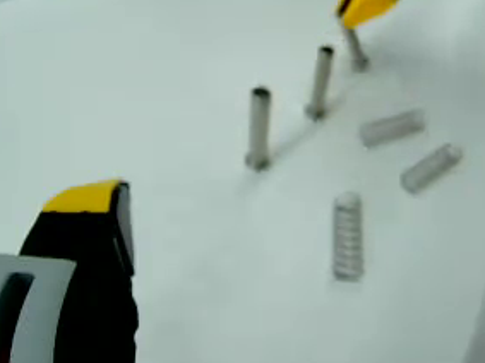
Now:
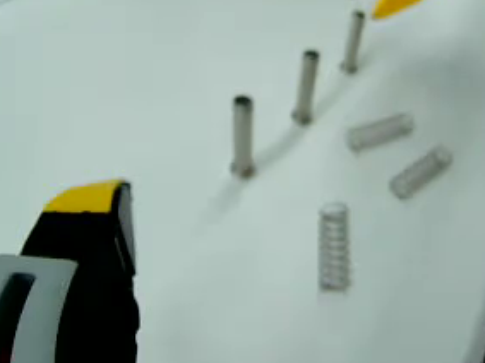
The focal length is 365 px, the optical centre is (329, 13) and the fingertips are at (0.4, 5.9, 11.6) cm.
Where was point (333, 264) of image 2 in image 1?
[347, 254]
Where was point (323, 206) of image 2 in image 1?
[336, 196]
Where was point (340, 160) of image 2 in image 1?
[352, 154]
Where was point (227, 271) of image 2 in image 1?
[240, 261]
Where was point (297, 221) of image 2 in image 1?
[309, 213]
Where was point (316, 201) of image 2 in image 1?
[329, 192]
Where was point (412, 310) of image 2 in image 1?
[422, 300]
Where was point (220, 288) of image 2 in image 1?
[233, 277]
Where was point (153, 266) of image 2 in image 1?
[165, 256]
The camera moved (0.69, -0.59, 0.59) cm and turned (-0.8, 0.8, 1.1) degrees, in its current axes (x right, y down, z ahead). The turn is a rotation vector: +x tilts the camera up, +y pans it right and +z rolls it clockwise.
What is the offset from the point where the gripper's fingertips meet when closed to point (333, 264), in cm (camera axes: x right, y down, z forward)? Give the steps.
Match in image 1: (347, 254)
Lens distortion: too large to triangulate
Depth by eye ~ 16.0 cm
Right of the camera ~ 0.2 cm
Down from the camera ~ 13.3 cm
From the fingertips = (right, down, depth) - fingertips = (0.2, 13.3, 16.0) - (0.4, 5.9, 11.6) = (-0.2, 7.4, 4.4) cm
Is that point where the fingertips would close? no
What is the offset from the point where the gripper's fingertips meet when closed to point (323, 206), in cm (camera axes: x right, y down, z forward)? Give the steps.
Match in image 1: (336, 196)
Lens distortion: too large to triangulate
Depth by eye ~ 19.6 cm
Right of the camera ~ -0.4 cm
Down from the camera ~ 11.5 cm
From the fingertips = (right, down, depth) - fingertips = (-0.4, 11.5, 19.6) - (0.4, 5.9, 11.6) = (-0.8, 5.6, 8.0) cm
Is that point where the fingertips would close? no
